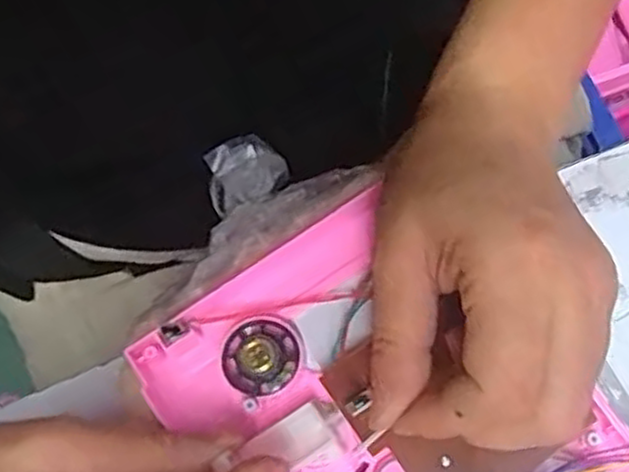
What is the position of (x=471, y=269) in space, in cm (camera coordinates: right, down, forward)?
(4.5, 1.0, 20.8)

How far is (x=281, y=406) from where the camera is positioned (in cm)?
28.1

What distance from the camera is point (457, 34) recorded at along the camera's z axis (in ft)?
0.875

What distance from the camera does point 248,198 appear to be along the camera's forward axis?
0.325 metres

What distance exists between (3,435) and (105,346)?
0.166 metres

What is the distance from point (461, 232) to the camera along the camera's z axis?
212 millimetres

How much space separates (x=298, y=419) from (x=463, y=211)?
0.343 feet

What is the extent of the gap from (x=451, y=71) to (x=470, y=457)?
13.7cm

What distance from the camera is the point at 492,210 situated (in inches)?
8.21

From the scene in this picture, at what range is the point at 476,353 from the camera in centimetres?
20.1

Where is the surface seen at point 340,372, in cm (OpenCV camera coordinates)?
(1.0, 5.0, 27.0)

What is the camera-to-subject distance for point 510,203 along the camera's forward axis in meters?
0.211

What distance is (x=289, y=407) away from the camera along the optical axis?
0.280 metres

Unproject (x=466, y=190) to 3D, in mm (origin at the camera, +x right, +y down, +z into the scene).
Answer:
(45, -13, 216)

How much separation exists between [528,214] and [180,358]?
0.148 meters

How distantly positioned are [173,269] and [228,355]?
13.9 centimetres

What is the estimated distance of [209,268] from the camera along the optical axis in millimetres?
298

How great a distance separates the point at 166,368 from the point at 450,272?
12.3cm
